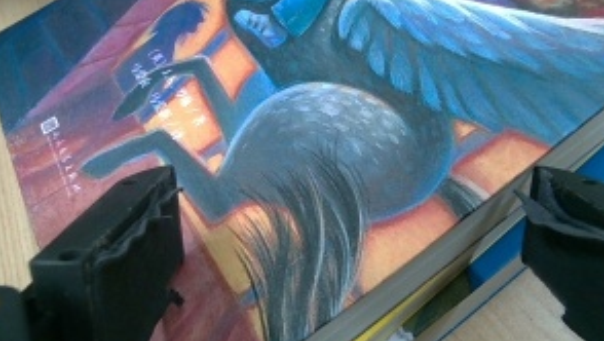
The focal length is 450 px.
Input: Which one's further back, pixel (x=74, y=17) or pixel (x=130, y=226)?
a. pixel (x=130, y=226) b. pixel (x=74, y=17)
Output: b.
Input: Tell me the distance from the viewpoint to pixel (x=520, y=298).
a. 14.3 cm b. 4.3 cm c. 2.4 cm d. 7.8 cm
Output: a.
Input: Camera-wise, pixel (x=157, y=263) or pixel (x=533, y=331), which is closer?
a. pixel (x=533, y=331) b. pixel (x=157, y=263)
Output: b.
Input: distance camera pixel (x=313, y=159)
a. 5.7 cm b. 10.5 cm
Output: b.
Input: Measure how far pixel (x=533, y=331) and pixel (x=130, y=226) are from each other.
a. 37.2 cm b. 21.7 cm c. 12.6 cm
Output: c.
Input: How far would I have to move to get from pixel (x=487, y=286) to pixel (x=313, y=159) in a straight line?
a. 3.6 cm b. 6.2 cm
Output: b.
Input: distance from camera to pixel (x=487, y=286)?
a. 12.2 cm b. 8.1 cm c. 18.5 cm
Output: a.
